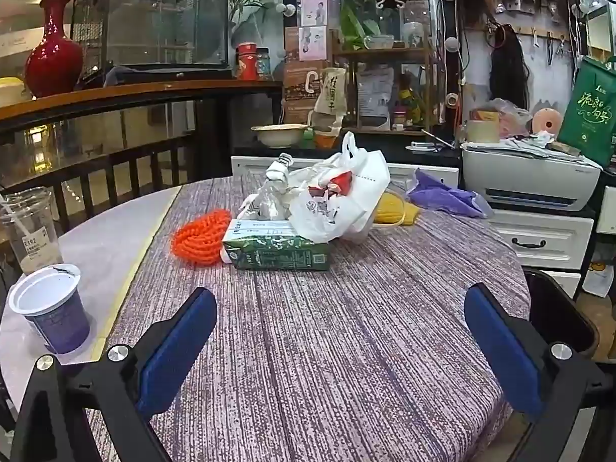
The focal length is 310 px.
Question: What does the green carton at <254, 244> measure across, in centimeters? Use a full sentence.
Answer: For the green carton at <254, 244>, the width is 5.4 centimeters.

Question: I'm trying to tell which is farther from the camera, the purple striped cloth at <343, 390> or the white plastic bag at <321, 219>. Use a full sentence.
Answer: Between the purple striped cloth at <343, 390> and the white plastic bag at <321, 219>, the object deeper in the scene is the white plastic bag.

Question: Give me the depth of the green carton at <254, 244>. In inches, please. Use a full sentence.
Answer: From where the picture was taken, the green carton at <254, 244> is about 12.9 inches away.

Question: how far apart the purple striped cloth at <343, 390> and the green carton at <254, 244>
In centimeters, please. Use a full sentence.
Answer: The distance of the purple striped cloth at <343, 390> from the green carton at <254, 244> is about 18.9 centimeters.

